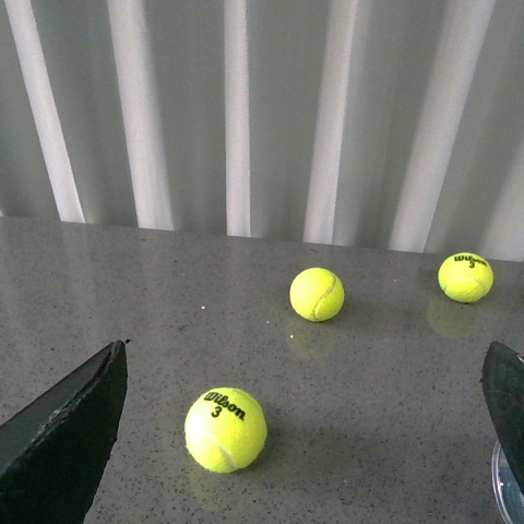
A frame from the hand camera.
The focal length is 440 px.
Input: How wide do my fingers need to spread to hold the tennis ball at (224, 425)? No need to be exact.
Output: 3 inches
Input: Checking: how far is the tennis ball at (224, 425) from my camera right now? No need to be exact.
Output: 13 inches
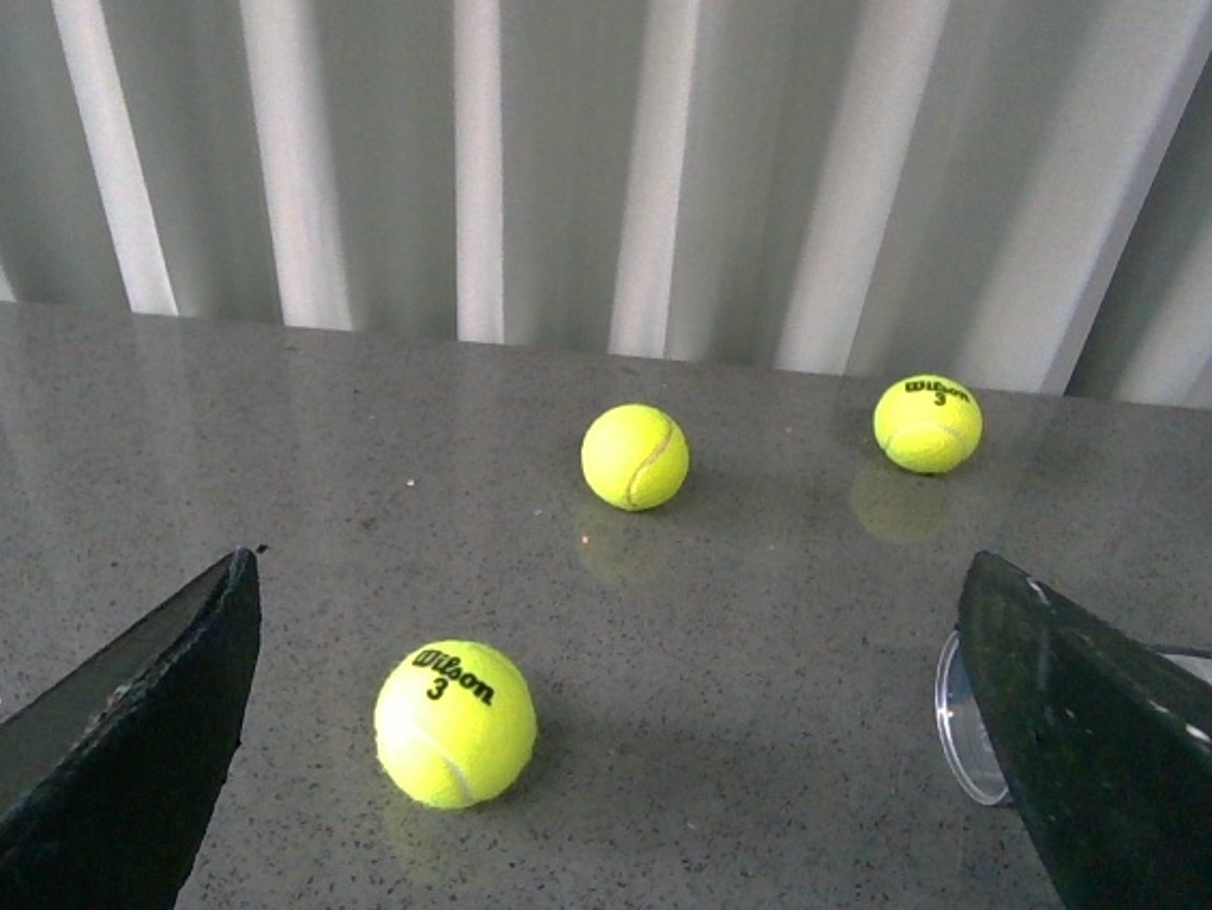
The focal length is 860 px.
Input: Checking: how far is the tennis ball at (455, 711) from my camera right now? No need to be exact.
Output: 13 inches
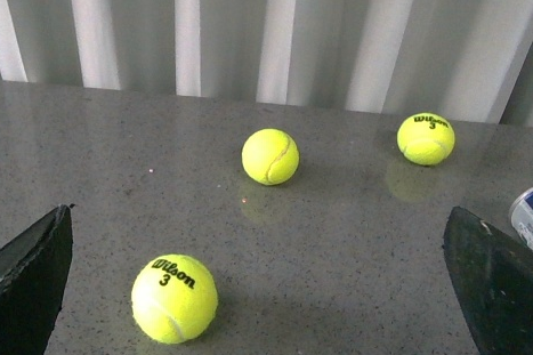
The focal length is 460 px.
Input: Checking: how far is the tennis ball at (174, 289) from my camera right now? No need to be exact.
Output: 13 inches
